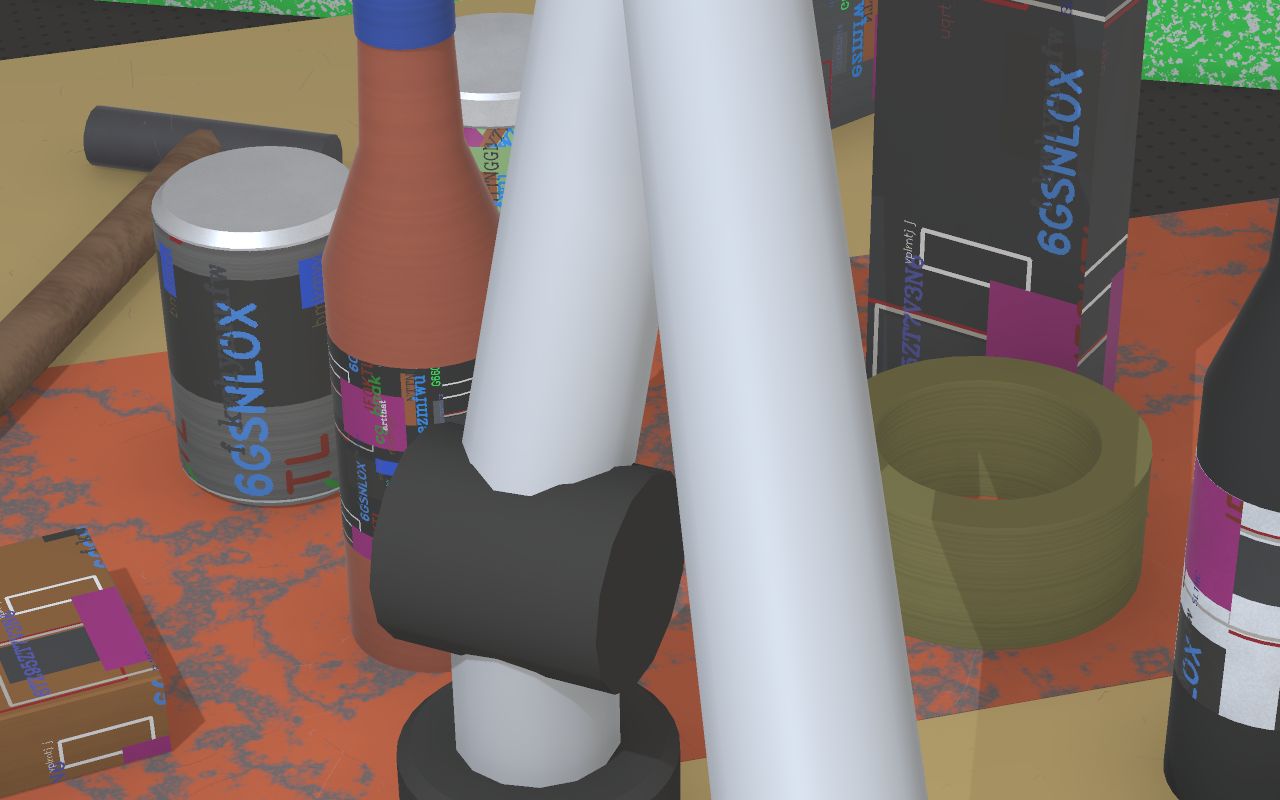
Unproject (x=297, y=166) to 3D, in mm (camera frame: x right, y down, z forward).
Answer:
(-120, -82, 991)

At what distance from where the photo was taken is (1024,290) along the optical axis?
100.8 cm

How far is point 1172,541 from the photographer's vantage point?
98.0 centimetres

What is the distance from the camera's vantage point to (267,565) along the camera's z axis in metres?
0.974

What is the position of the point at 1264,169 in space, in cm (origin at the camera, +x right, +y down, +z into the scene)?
(72.2, -26.6, 326.3)

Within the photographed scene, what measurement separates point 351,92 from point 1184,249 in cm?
39.3

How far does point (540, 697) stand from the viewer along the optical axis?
0.797m

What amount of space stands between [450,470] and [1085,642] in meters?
0.254

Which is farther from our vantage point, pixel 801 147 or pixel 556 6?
pixel 556 6

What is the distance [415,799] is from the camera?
81.8 centimetres

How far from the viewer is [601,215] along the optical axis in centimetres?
76.7

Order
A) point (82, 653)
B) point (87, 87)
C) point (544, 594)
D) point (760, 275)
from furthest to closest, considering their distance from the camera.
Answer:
point (87, 87), point (82, 653), point (544, 594), point (760, 275)

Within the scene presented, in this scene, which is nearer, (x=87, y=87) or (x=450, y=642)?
(x=450, y=642)

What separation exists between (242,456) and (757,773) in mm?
408

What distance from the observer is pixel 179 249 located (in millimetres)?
958

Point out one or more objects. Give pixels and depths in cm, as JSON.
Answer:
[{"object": "hammer", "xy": [121, 228], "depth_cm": 113.7}]

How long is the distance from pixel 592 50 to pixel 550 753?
0.660ft

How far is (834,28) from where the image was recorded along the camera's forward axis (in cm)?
123.7
